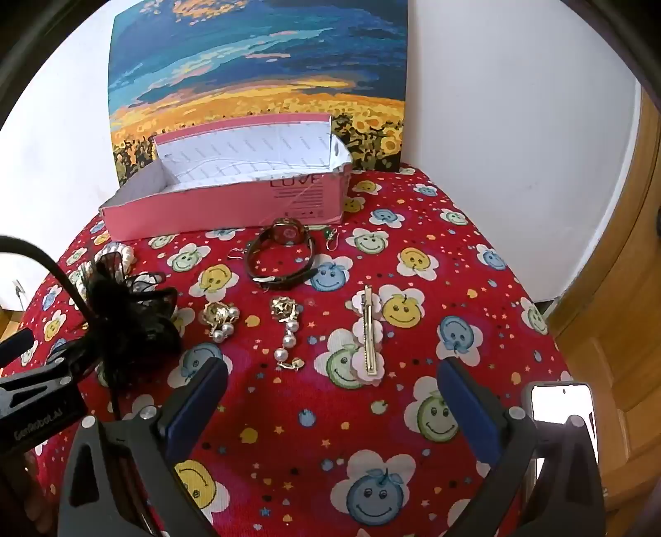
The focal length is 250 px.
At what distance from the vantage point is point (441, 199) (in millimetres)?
297

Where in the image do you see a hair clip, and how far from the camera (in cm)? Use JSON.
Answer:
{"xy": [368, 331], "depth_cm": 14.1}

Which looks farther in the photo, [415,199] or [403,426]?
[415,199]

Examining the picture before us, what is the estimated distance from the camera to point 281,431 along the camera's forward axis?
105 millimetres

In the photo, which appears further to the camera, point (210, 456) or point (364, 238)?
point (364, 238)

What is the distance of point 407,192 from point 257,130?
0.714 ft

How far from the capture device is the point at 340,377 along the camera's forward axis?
12.9 cm

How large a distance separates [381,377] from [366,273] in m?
0.09

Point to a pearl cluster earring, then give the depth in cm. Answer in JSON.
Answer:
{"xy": [221, 320], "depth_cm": 14.9}

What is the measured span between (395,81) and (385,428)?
1.318ft

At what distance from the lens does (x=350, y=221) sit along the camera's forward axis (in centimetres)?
23.8

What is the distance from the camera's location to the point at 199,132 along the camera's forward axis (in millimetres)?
275

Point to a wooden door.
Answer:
[620,289]

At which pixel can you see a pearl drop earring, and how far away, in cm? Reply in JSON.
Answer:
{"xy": [287, 331], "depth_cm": 14.6}

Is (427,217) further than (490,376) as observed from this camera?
Yes

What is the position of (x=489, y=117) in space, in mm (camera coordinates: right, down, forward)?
(296, -318, 328)

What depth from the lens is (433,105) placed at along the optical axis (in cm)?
32.4

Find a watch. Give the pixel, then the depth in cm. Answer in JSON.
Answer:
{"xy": [281, 256], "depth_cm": 19.9}

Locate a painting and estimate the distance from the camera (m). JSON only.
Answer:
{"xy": [256, 74], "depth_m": 0.247}

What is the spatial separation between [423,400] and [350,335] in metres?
0.06

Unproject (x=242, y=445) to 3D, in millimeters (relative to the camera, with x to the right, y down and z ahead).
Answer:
(-43, 76, 98)

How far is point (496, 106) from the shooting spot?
1.017 ft

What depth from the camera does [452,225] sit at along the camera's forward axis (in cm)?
24.3
